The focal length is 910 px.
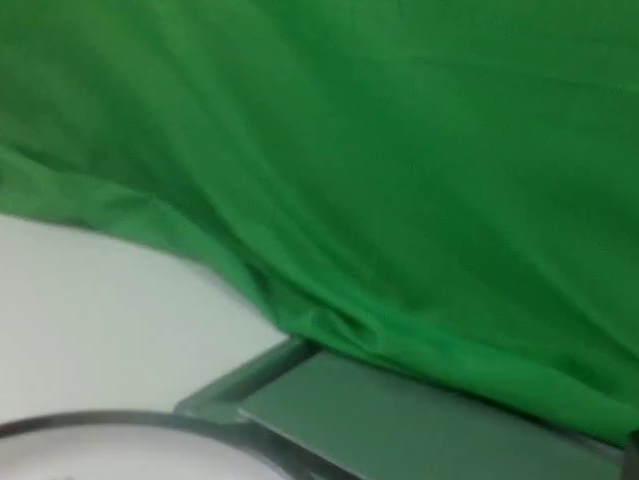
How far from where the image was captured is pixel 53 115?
0.624 metres

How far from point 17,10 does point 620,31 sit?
16.31 inches

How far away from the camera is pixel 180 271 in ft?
1.771

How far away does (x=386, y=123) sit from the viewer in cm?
44.6

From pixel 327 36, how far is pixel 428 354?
0.165 m

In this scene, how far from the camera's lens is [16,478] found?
14.10 inches

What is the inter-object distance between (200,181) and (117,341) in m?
0.118

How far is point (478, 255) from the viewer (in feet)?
1.404

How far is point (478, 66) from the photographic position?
406 millimetres

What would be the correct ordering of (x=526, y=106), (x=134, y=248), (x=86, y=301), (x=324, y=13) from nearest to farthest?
(x=526, y=106) < (x=324, y=13) < (x=86, y=301) < (x=134, y=248)

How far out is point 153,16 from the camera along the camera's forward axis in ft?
1.762

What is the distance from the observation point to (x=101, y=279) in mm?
527

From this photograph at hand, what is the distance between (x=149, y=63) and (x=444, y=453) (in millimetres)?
298

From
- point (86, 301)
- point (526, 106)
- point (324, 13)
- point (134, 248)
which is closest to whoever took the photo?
point (526, 106)

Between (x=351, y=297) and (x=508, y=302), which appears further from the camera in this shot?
(x=351, y=297)

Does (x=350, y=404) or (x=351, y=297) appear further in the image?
(x=351, y=297)

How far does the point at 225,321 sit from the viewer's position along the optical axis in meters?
0.488

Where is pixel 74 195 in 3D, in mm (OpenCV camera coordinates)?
(-152, -28, 588)

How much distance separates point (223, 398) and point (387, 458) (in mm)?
86

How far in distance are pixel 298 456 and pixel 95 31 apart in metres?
0.317

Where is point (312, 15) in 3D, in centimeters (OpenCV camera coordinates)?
(-0.3, -11.2, 46.0)

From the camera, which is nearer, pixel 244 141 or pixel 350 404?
pixel 350 404

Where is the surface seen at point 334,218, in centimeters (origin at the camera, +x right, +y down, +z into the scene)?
(0.8, -1.1, 48.1)
